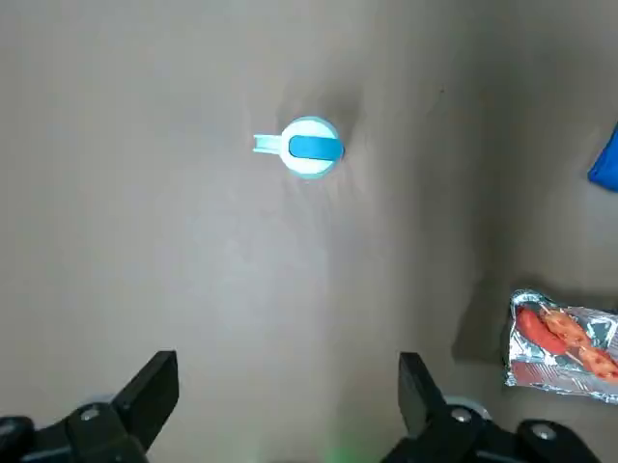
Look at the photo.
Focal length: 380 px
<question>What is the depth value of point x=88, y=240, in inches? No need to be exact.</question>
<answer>Around 24in</answer>
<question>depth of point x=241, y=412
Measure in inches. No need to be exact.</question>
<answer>Around 26in</answer>
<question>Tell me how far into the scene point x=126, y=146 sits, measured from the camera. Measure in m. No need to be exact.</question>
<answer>Around 0.57m</answer>
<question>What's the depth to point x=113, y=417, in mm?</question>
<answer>Around 96mm</answer>
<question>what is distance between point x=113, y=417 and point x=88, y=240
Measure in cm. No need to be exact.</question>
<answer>Around 60cm</answer>
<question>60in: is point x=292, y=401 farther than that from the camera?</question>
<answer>Nope</answer>
